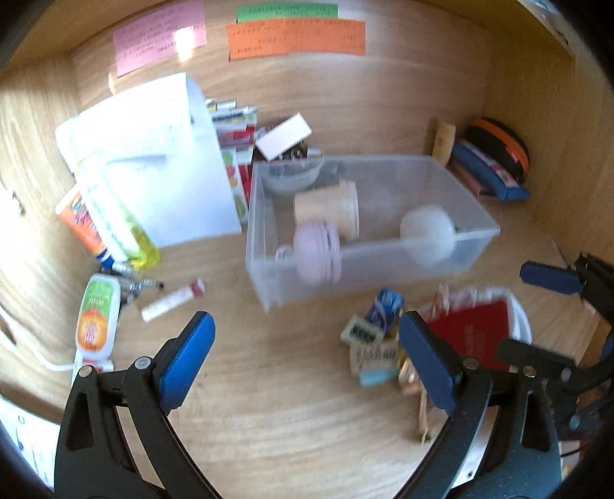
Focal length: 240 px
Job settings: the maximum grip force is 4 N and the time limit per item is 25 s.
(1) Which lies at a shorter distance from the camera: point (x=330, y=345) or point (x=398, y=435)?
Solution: Point (x=398, y=435)
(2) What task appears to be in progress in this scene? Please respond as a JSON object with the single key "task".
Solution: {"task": "sorting assorted items into a clear plastic bin"}
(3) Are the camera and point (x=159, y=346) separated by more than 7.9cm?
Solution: Yes
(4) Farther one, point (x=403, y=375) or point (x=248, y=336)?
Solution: Point (x=248, y=336)
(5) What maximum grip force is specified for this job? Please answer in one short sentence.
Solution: The maximum grip force is 4 N.
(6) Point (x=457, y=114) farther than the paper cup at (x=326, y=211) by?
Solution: 12.9cm
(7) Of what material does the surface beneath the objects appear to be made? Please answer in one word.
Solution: Wood
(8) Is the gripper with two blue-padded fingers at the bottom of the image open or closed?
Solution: It is open.
